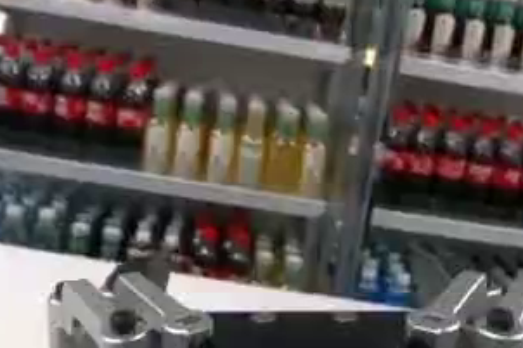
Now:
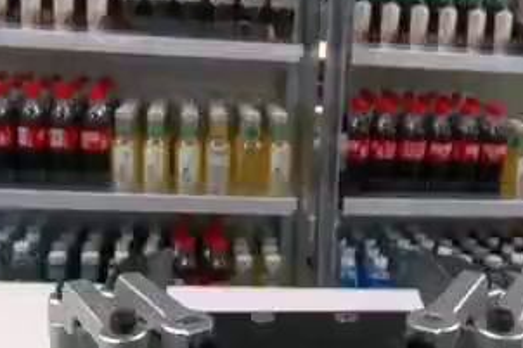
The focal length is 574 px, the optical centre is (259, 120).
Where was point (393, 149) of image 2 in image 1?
[431, 165]
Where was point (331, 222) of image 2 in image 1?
[357, 230]
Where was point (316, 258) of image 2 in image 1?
[337, 265]
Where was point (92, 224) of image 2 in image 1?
[118, 200]
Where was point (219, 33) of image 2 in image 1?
[267, 26]
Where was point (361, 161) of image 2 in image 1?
[396, 173]
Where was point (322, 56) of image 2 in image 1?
[369, 61]
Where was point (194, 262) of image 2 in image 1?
[214, 253]
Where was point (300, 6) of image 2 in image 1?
[352, 7]
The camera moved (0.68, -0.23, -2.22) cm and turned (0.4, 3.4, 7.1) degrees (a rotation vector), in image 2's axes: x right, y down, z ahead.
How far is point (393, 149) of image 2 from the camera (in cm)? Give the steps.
Match in image 1: (431, 165)
Lens distortion: small
Without the rotation = (431, 165) rotated by (-0.4, -3.4, -7.1) degrees = (399, 149)
Disparity in x = 399 - 393 = 6 px, too small to triangulate
Depth by eye ≈ 139.7 cm
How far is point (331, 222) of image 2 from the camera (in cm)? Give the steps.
Match in image 1: (357, 230)
Lens distortion: small
Without the rotation = (357, 230) rotated by (-0.4, -3.4, -7.1) degrees = (335, 222)
Disparity in x = 335 - 331 = 4 px, too small to triangulate
Depth by eye ≈ 127.9 cm
